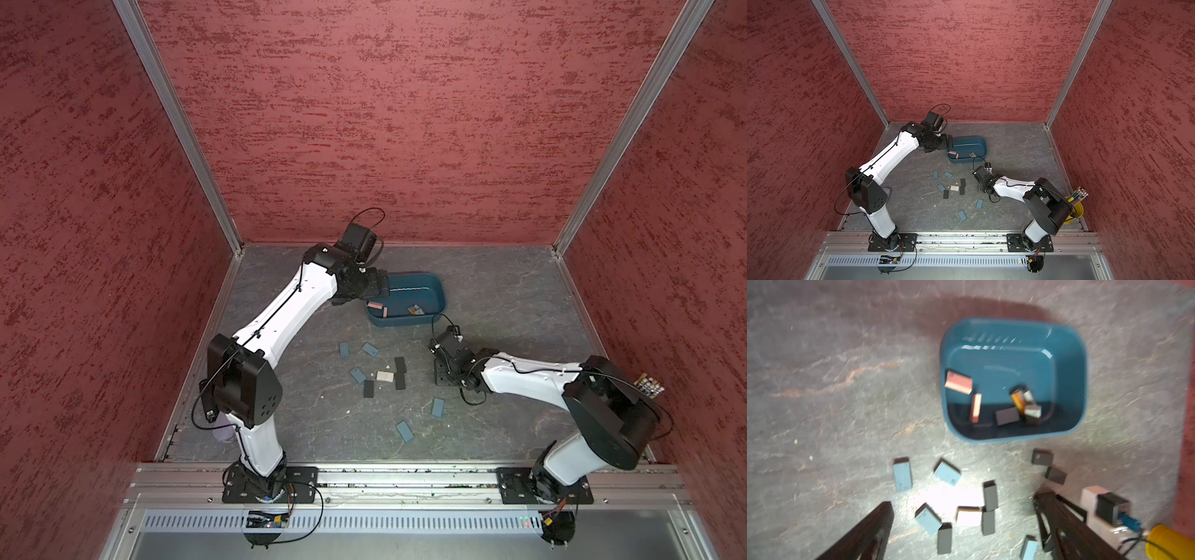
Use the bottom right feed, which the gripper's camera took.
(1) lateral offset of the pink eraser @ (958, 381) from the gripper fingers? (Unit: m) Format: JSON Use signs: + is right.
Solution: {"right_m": -0.017}
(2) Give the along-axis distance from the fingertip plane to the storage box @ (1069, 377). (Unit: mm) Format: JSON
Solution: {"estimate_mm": 231}
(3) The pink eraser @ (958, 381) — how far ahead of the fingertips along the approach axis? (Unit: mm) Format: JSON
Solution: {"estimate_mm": 197}
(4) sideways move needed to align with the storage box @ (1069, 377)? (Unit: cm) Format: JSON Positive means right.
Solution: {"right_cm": 18.7}
